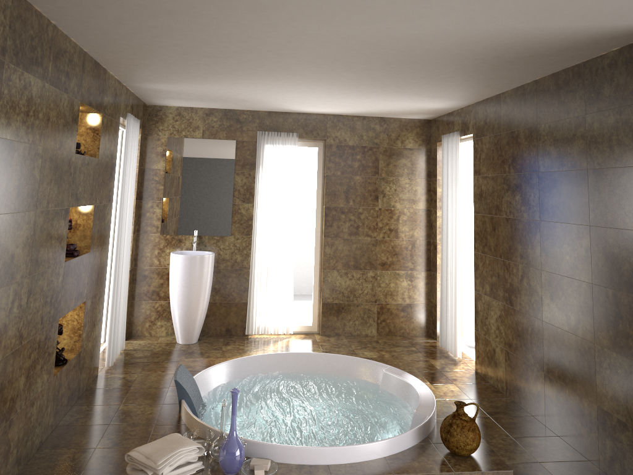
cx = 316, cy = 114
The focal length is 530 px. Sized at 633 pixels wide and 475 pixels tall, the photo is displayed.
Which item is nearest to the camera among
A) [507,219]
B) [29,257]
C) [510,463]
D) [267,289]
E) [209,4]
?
[209,4]

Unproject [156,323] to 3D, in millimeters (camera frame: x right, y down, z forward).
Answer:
(-1725, 2241, 5743)

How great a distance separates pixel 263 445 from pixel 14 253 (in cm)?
168

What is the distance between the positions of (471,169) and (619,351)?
309 centimetres

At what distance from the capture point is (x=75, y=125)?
3.59m

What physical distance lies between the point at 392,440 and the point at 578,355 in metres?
1.36

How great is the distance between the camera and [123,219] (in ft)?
16.2

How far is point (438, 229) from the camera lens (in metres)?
6.09

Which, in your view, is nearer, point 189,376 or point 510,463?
point 510,463

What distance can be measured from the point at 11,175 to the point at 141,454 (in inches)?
61.8

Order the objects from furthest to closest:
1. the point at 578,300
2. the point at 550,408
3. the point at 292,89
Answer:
the point at 292,89, the point at 550,408, the point at 578,300

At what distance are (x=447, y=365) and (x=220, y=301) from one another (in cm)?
245

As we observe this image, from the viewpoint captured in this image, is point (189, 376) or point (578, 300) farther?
point (189, 376)

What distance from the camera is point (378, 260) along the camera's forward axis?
20.2 feet

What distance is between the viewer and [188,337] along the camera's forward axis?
5.45 meters

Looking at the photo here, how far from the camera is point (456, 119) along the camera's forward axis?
18.6 ft

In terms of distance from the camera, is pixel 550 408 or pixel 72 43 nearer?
pixel 72 43

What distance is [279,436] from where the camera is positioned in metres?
3.30

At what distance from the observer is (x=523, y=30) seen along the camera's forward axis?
116 inches

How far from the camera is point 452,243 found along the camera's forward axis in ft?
18.1

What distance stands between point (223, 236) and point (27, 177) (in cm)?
332

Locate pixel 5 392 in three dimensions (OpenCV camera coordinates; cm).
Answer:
(-158, 141, 271)

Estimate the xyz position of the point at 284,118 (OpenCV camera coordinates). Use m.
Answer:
(-0.37, 0.05, 6.23)
